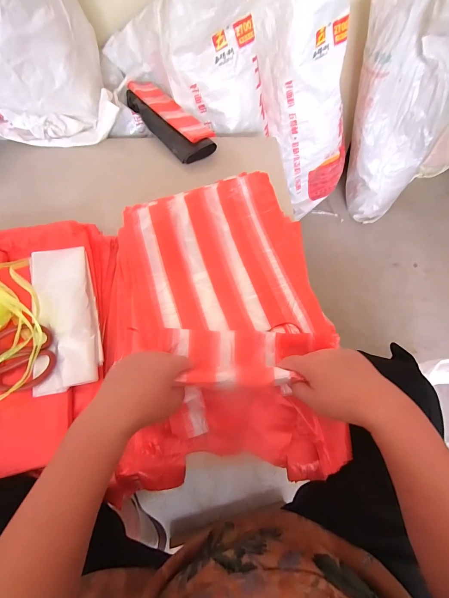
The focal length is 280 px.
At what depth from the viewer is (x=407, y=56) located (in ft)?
2.542

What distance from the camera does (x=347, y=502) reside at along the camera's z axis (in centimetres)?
80.8

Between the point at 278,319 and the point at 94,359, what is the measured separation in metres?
0.325

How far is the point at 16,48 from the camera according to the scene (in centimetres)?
55.1

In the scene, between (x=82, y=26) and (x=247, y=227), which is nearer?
(x=247, y=227)

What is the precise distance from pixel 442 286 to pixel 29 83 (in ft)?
4.511

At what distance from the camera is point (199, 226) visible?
572 millimetres

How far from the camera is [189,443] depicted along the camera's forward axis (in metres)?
0.442

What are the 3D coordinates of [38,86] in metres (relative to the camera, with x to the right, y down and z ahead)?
(-0.407, -0.465, 0.613)

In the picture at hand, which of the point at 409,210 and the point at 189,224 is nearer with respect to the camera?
the point at 189,224

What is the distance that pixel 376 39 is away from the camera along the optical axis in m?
0.783

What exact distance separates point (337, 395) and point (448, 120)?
1.497m

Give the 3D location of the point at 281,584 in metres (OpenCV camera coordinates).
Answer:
(0.058, 0.292, 0.286)

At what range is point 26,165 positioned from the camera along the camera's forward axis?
0.701 meters

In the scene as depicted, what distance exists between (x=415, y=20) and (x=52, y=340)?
1.115m

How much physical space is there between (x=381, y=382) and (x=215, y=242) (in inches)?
15.00

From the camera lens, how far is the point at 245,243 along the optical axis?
570 mm

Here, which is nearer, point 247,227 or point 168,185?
point 247,227

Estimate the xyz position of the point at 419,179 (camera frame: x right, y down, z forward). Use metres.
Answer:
(0.887, -0.543, 1.275)

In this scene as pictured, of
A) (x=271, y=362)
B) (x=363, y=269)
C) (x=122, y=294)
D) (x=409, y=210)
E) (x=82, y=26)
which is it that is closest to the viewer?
(x=271, y=362)

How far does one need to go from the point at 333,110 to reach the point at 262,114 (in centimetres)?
22.2

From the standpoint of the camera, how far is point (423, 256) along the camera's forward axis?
1.102 metres

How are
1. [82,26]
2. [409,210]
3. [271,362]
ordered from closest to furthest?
[271,362]
[82,26]
[409,210]
